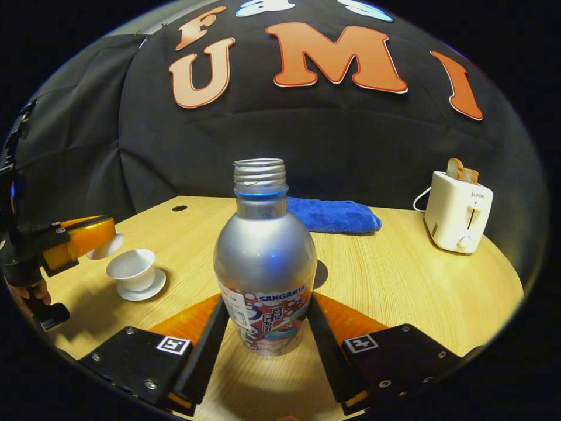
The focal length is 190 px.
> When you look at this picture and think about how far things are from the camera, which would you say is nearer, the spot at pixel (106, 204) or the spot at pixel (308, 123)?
The spot at pixel (308, 123)
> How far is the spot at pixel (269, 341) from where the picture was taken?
~98 millimetres
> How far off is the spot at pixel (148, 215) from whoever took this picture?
~438 millimetres
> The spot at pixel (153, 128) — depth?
~474 millimetres
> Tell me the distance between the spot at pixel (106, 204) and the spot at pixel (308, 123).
~825 millimetres
